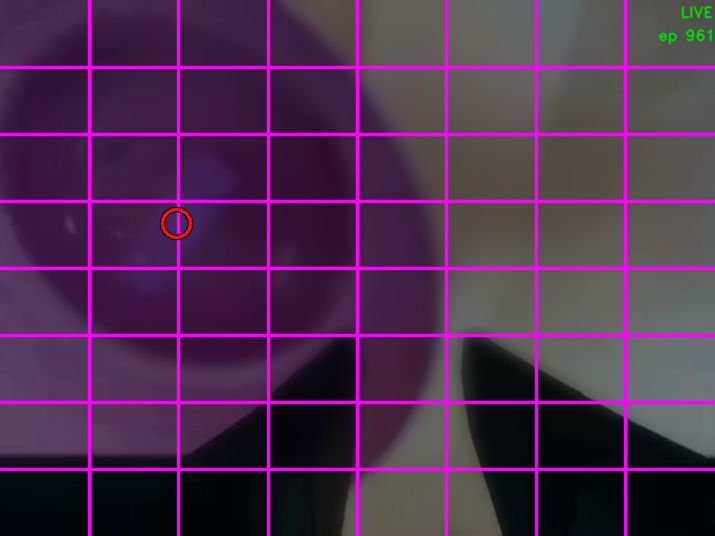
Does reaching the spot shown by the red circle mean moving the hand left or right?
left
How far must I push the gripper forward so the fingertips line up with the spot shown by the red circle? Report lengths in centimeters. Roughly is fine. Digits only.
2
